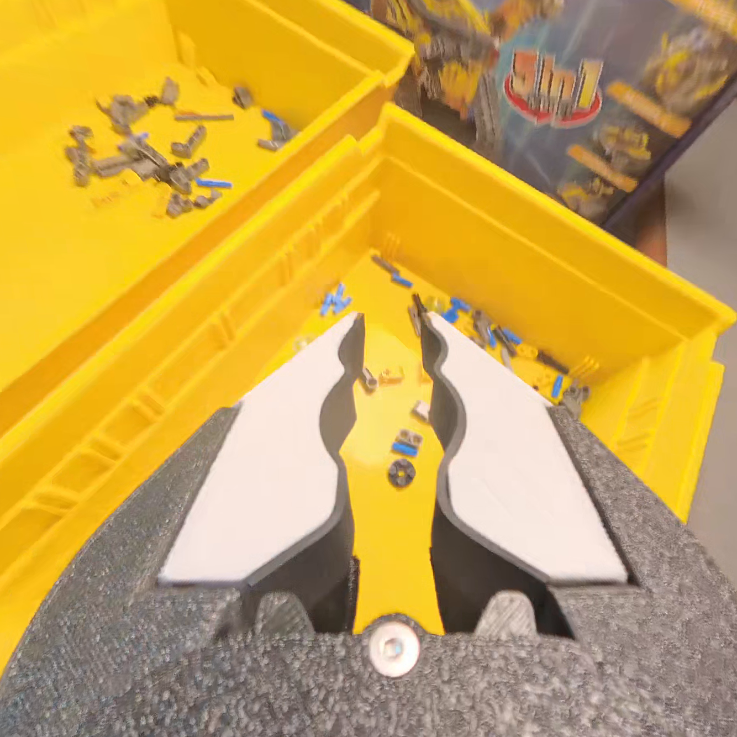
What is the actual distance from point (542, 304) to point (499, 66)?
0.147 metres

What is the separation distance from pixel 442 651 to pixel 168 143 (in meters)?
0.374

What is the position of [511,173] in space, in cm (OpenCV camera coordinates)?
(10.5, -14.0, 31.0)

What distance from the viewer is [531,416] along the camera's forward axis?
0.295 feet

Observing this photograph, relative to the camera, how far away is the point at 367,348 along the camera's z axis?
28.6cm

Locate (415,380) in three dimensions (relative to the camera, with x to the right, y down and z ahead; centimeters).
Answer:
(3.2, 0.8, 28.0)

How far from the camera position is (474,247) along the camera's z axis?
26.7cm

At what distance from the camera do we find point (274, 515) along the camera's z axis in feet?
0.240

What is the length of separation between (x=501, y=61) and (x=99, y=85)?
282mm

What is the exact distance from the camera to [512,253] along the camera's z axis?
25.5cm

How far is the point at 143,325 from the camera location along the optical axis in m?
0.171

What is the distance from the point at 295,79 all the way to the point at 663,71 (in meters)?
0.235

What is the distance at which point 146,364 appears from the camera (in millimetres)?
182

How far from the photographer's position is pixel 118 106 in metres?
0.331
